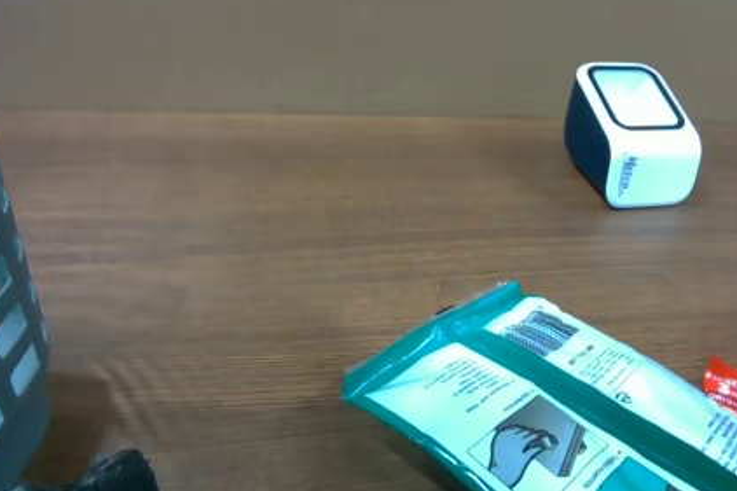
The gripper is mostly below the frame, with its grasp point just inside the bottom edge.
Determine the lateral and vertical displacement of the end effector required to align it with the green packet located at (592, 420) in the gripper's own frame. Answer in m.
right by 0.063 m, down by 0.096 m

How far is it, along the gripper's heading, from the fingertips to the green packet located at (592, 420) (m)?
0.130 m

